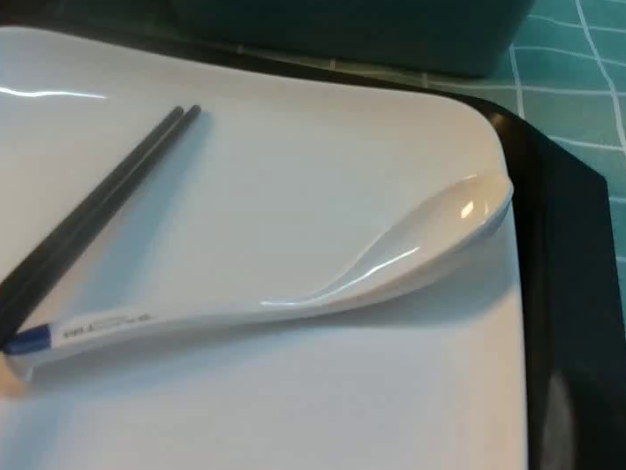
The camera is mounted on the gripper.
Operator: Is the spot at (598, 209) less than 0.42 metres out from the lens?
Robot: yes
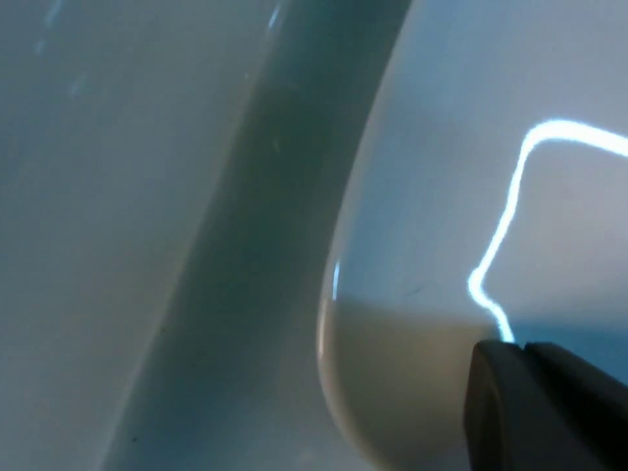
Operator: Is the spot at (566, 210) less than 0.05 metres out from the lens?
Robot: no
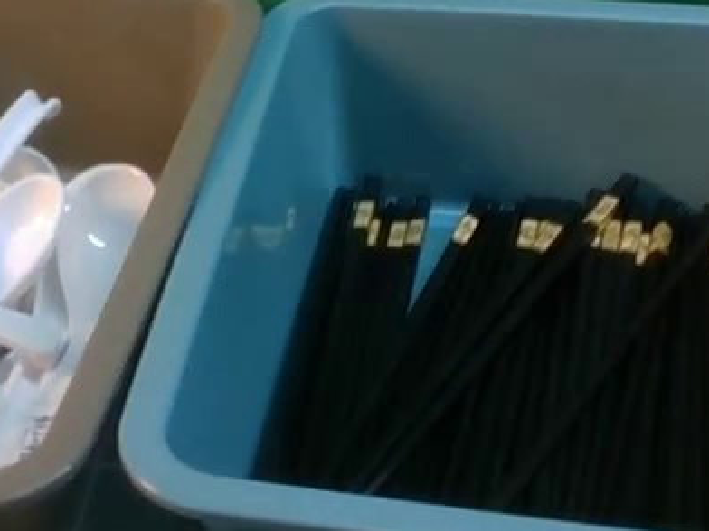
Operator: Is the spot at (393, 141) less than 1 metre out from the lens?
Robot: yes
